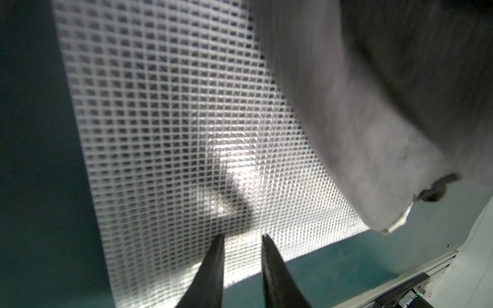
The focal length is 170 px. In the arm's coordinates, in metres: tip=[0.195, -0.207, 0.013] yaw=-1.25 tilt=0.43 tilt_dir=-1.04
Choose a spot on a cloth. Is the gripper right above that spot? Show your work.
Cloth: at (374, 134)
Where the gripper would land: (241, 240)
Gap right in the picture ~ 0.067 m
Gap up in the picture ~ 0.057 m
Picture right, in the arm's axes = (cos(yaw), sin(yaw)) = (cos(-1.25), sin(-1.25)) = (0.315, -0.949)
Picture up, in the arm's axes = (-sin(yaw), cos(yaw)) = (0.949, 0.315)
Move = gap right * picture right + gap up * picture up = 0.067 * (0.315, -0.949) + 0.057 * (0.949, 0.315) = (0.075, -0.046) m
Target = tip + move = (0.195, -0.207) + (0.075, -0.046) = (0.270, -0.253) m
Distance to move = sqrt(0.075**2 + (-0.046)**2) = 0.088 m
Lined up (within 0.02 m)? 0.088 >= 0.02, so no
